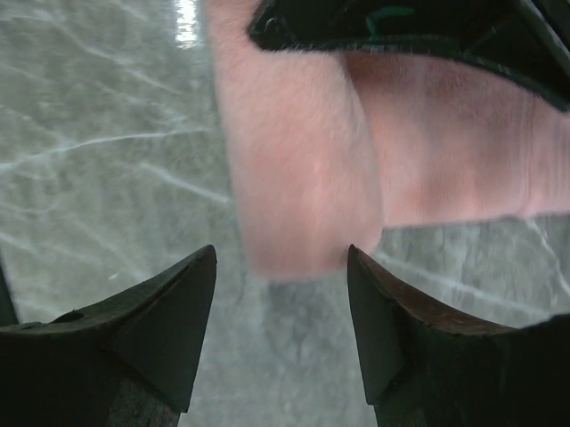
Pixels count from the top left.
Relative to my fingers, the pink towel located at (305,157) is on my right.
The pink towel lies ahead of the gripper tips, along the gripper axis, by 3.7 cm.
